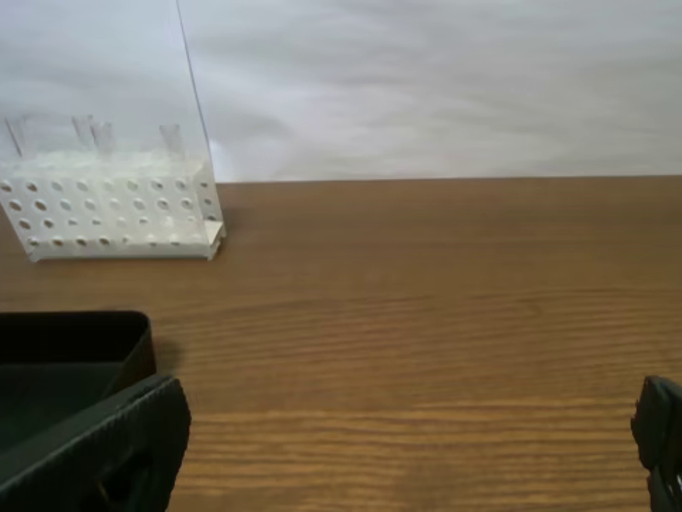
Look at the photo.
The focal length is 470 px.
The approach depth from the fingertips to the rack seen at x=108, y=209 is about 327mm.
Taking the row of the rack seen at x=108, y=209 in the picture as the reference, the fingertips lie below it.
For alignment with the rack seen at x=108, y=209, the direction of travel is left.
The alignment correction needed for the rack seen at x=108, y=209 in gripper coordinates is 290mm to the left and 90mm down.
